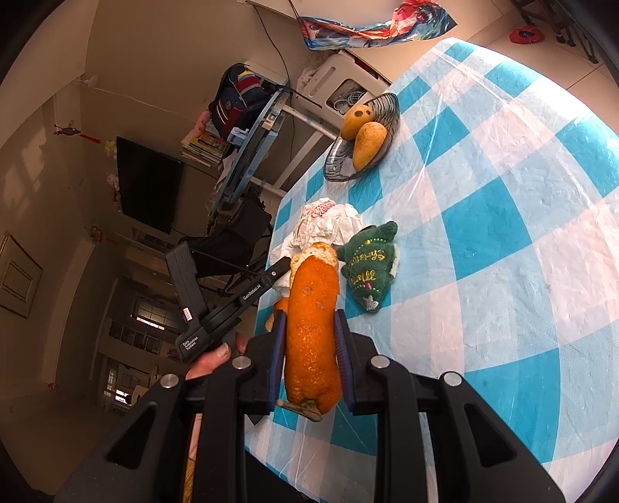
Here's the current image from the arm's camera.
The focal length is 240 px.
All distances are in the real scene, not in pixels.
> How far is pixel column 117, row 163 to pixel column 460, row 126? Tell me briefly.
About 256.1 cm apart.
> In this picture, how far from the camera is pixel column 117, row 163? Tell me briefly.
157.7 cm from the camera.
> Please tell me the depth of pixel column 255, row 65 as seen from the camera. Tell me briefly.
It's about 97.2 cm away.
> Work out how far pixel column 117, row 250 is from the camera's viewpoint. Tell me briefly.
Looks like 316.3 cm.
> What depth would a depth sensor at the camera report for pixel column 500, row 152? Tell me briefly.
Pixel column 500, row 152 sits about 11.2 cm away.
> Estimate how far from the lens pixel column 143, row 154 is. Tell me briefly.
It's 148.2 cm away.
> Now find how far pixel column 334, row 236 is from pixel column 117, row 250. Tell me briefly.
Roughly 448.4 cm.
